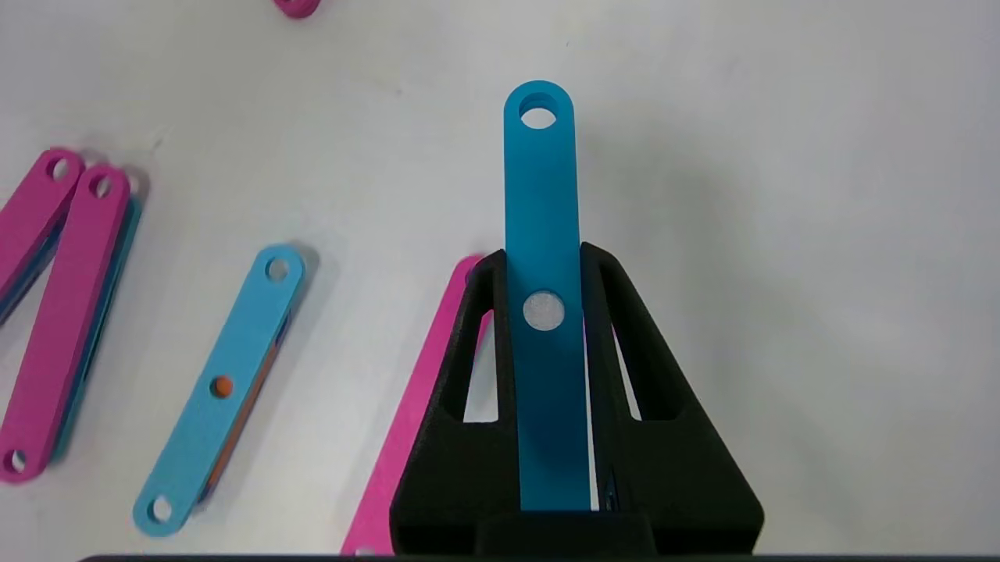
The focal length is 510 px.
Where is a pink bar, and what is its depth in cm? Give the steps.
Location: (43, 385)
Opposite edges: (37, 317), (87, 333)
Size in pixels = √((87 − 37)² + (333 − 317)²) = 52 px
True size ≈ 2.1 cm
Depth = focal length × true size / size in pixels = 510 × 2.1 / 52 = 20.6 cm
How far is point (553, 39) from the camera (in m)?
0.215
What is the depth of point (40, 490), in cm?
20.4
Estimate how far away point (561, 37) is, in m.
0.215
